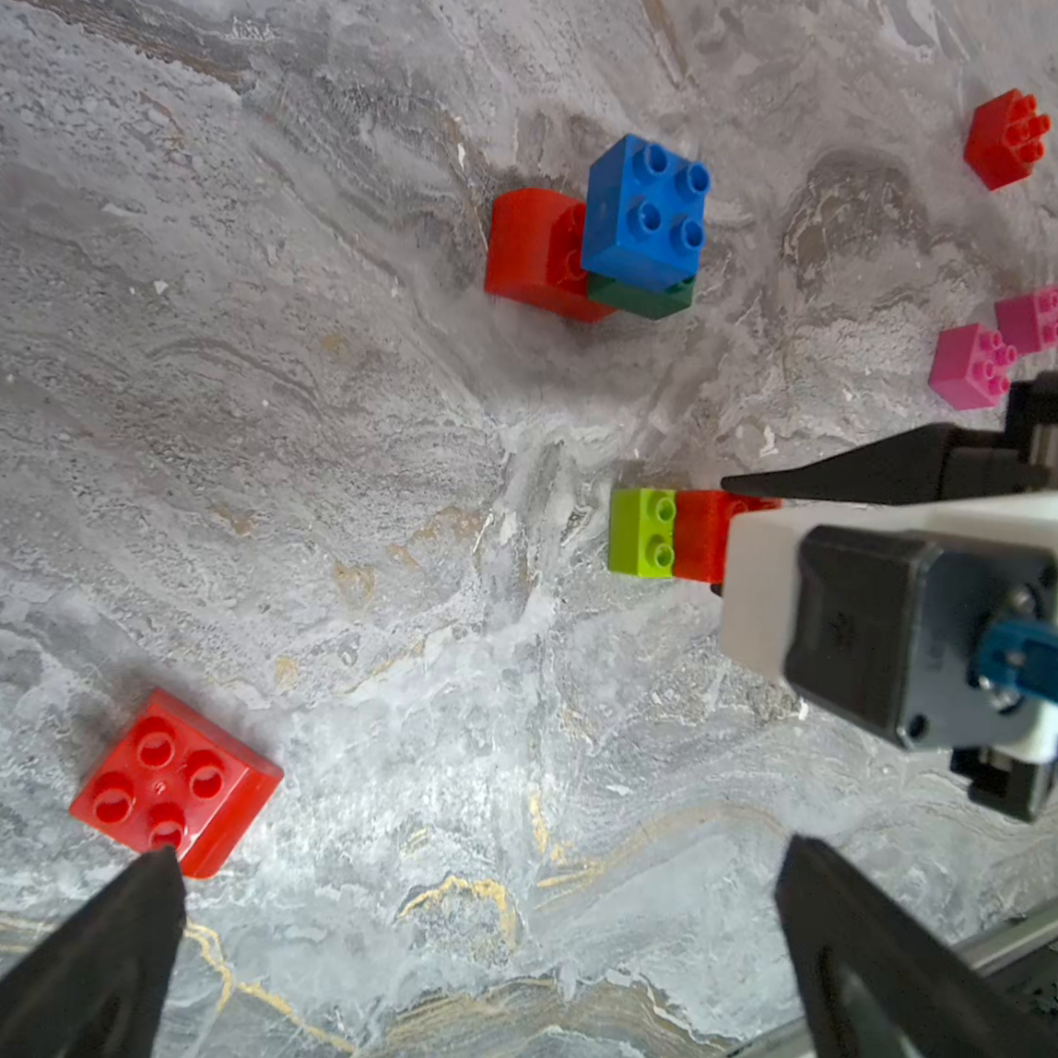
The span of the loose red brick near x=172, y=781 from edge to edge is 4.5 cm.
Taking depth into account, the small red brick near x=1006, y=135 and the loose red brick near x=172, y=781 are 47.3 cm apart.
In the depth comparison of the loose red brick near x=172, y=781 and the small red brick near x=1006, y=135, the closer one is the loose red brick.
